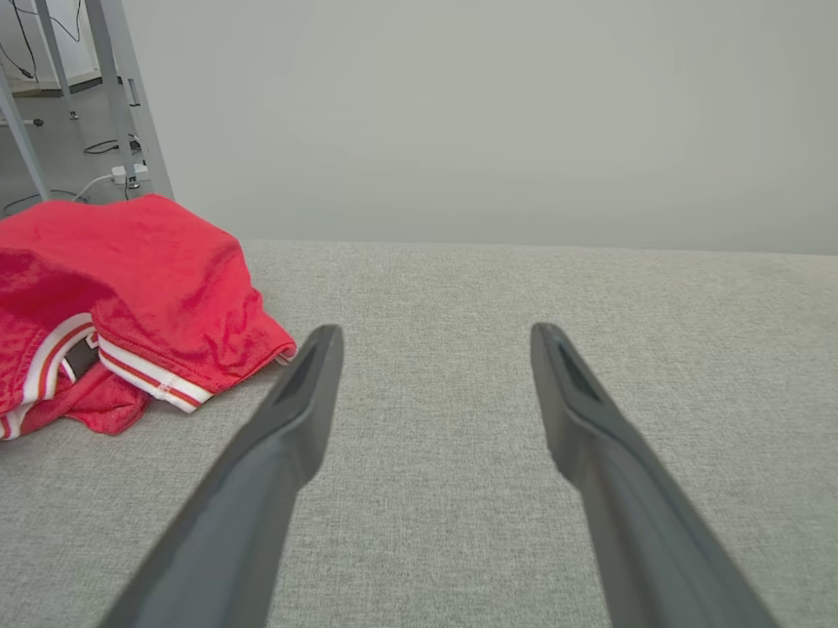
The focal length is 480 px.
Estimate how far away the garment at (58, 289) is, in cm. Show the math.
Actual size ≈ 13.1 cm
Edges: (18, 215), (132, 423)
Size in the image = √((132 - 18)² + (423 - 215)²) = 237 px
Distance from the camera = focal length · actual size / size in the image = 480 · 13.1 / 237 = 26.5 cm
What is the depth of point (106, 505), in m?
0.218
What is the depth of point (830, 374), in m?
0.299
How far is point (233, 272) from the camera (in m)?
0.301
